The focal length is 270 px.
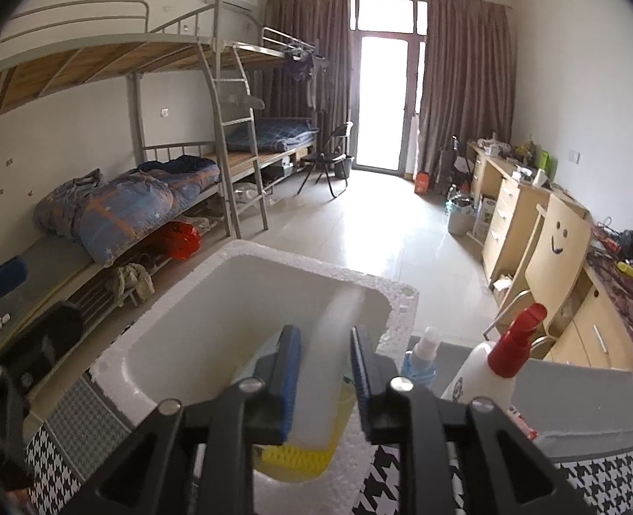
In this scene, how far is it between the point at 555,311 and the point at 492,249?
996 millimetres

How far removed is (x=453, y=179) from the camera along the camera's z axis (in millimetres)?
2586

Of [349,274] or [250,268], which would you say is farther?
[250,268]

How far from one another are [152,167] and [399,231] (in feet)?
6.95

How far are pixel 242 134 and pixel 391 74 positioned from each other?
204.3 centimetres

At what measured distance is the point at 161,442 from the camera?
0.05 m

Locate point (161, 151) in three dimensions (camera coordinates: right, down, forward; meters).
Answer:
(-1.423, -0.974, 2.062)

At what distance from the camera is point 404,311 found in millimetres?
175

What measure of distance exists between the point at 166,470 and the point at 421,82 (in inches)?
148.28

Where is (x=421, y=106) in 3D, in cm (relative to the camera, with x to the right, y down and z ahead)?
(128.6, -187.9, 281.3)

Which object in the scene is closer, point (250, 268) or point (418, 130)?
point (250, 268)

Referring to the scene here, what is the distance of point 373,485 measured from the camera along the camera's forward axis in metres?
0.19

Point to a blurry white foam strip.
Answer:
[324, 361]

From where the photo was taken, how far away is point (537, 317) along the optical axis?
11.5cm

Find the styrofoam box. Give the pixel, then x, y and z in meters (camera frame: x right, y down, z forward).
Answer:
[182, 339], at (-0.107, 0.064, 0.191)

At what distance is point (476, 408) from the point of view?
0.06 metres

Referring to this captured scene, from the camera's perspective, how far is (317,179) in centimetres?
329.1

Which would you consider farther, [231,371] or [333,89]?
[333,89]

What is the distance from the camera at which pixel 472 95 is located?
8.140 ft
